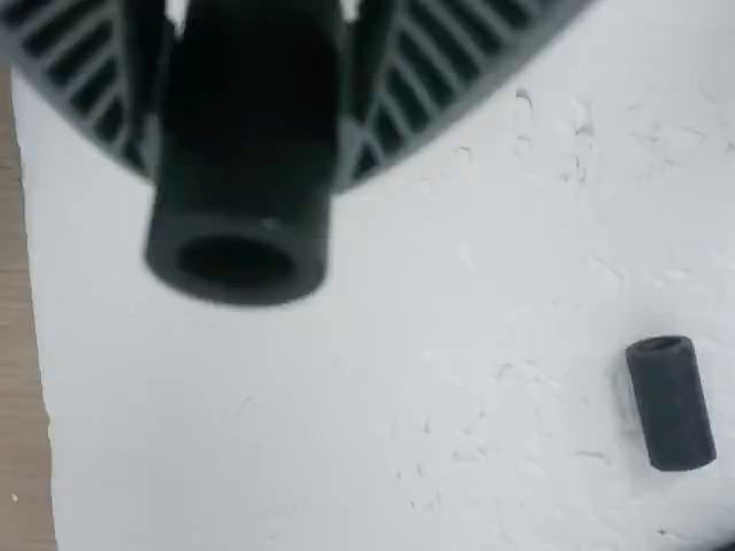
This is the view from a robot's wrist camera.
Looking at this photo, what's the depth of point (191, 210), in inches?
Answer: 2.1
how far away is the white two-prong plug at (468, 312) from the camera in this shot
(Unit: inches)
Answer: Can't see any white two-prong plug
